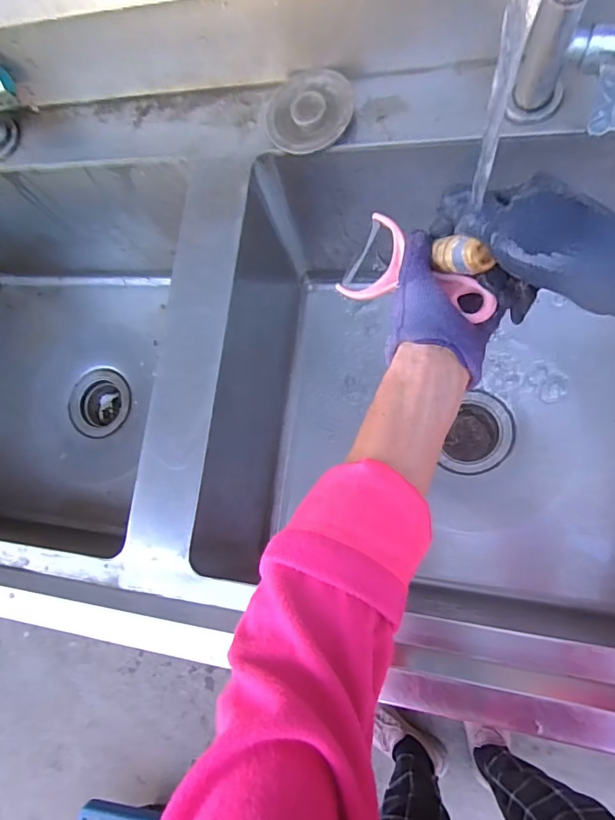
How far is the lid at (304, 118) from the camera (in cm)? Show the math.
Edges: (266, 112), (354, 112)
Real size ≈ 8.5 cm
Size in the image = 354 - 266 = 88 px
Focal length ≈ 480 px
Depth = focal length × real size / size in the image = 480 × 8.5 / 88 = 46.4 cm
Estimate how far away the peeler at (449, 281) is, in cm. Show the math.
Edges: (354, 265), (497, 303)
Real size ≈ 11.6 cm
Size in the image = √((497 - 354)² + (303 - 265)²) = 148 px
Depth = focal length × real size / size in the image = 480 × 11.6 / 148 = 37.6 cm
